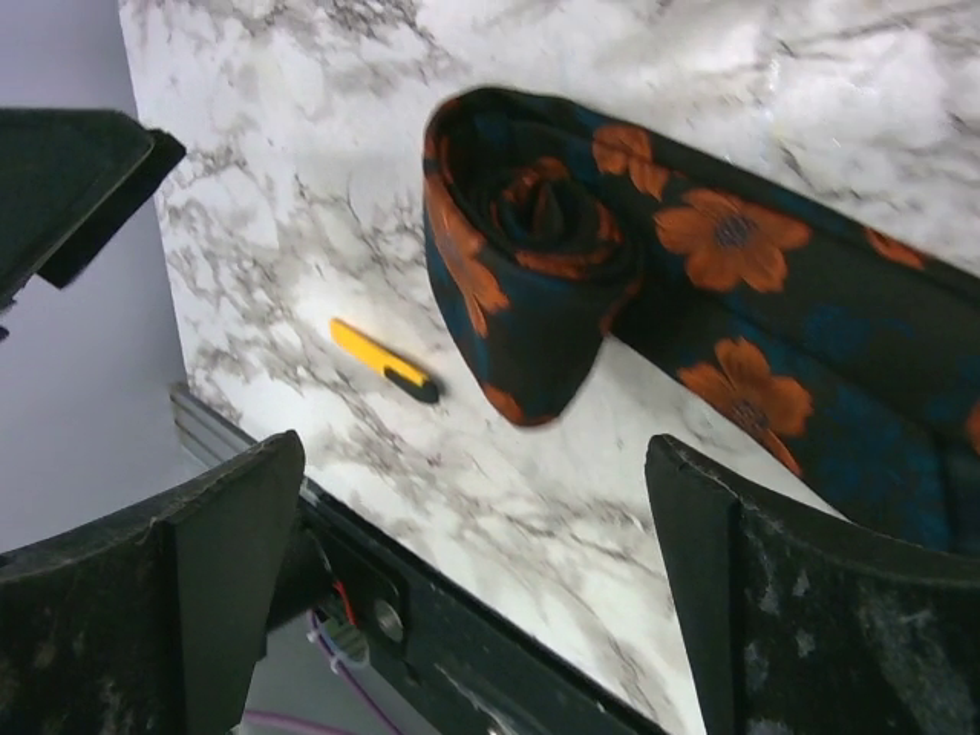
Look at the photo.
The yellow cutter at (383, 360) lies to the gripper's left.
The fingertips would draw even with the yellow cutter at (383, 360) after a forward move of 135 mm.
